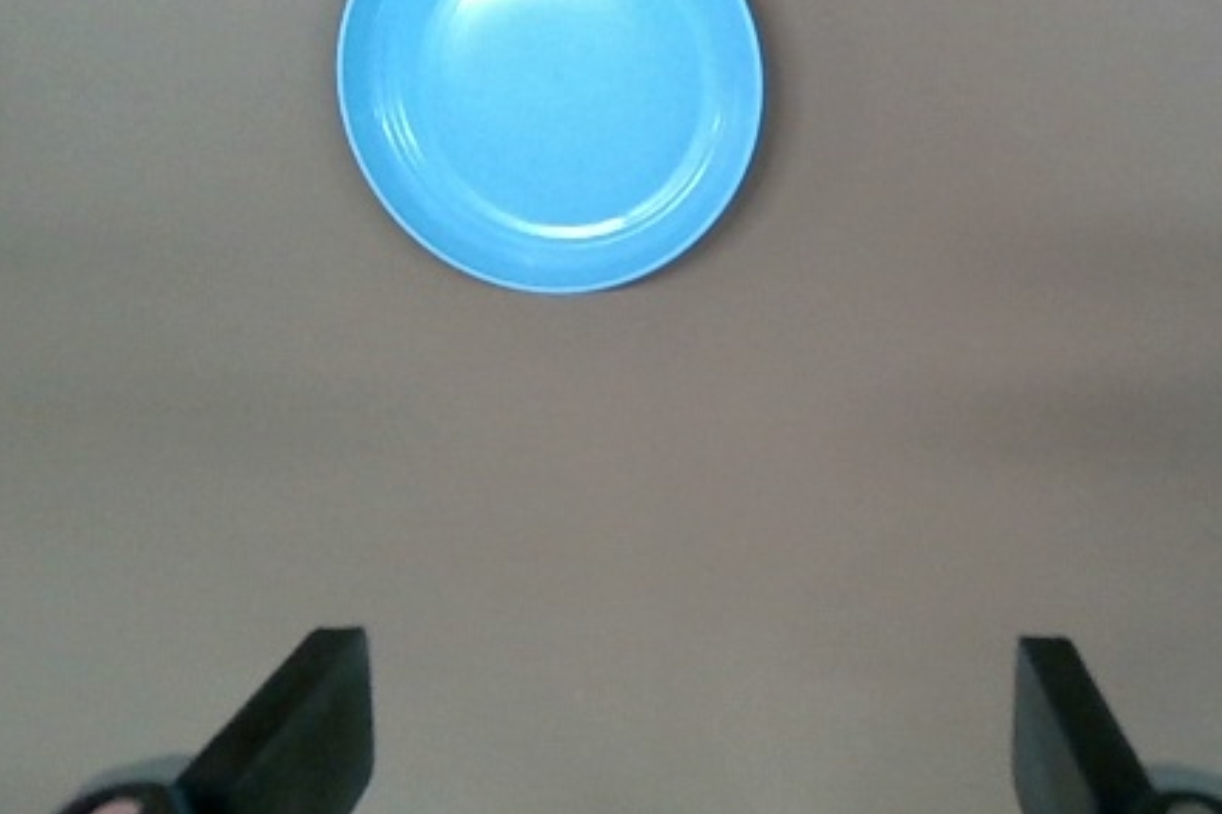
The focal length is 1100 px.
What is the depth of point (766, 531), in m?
0.580
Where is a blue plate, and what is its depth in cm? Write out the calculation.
Pixel: (551, 75)
Endpoints: (335, 77), (764, 77)
Size in the image = 764 - 335 = 429 px
Actual size ≈ 20.0 cm
Distance from the camera = focal length × actual size / size in the image = 1100 × 20.0 / 429 = 51.3 cm
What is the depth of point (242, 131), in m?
0.540
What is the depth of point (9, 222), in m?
0.552
